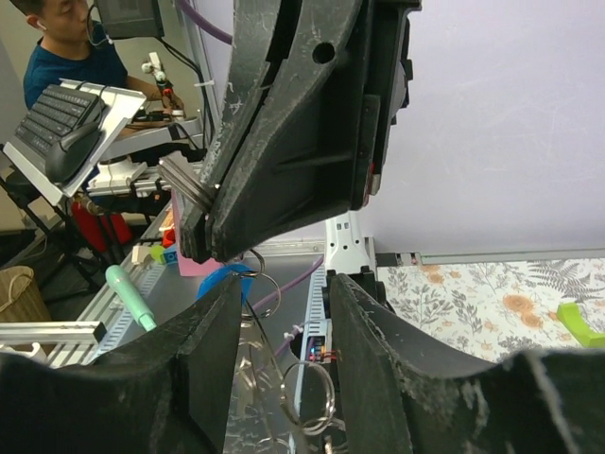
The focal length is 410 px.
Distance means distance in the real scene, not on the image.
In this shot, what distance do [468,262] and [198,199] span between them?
2.532 ft

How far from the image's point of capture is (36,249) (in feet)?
8.287

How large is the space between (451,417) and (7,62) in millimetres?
2798

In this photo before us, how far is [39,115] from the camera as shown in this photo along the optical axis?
0.742 m

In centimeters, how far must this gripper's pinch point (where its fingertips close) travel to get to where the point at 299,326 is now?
57.7

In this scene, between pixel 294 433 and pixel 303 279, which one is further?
pixel 303 279

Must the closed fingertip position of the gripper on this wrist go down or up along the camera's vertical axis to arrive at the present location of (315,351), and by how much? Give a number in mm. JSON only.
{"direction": "down", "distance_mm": 180}

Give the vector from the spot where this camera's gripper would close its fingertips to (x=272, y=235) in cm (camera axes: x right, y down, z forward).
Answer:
(-0.5, -1.7, 0.1)

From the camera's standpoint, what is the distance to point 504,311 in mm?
680

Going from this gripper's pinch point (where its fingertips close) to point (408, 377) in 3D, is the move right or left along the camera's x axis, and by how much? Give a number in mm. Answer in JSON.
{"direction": "right", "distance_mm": 22}

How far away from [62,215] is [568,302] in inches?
103.77

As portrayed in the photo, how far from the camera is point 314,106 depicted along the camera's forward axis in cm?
16.1

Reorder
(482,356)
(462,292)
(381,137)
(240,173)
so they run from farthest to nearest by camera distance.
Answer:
(462,292) → (482,356) → (381,137) → (240,173)

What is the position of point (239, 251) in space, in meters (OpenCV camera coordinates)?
(-0.021, 0.008, 0.133)

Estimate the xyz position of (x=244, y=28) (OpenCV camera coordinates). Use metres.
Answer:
(-0.022, -0.075, 0.155)

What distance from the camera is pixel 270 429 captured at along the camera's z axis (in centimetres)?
53.2

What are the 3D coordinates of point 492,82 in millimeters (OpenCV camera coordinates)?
(333, -254, 731)

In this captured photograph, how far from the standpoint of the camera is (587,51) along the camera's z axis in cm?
69.2

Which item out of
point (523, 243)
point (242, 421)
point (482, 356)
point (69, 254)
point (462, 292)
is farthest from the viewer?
point (69, 254)

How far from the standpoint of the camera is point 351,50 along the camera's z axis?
15.7 cm

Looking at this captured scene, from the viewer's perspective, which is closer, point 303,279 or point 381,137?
point 381,137

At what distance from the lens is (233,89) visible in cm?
15.0

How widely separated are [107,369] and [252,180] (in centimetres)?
7.8

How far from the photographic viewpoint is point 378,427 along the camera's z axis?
0.071m

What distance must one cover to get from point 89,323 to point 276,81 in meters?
0.749

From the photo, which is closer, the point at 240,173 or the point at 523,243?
the point at 240,173

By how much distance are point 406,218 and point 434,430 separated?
2.814ft
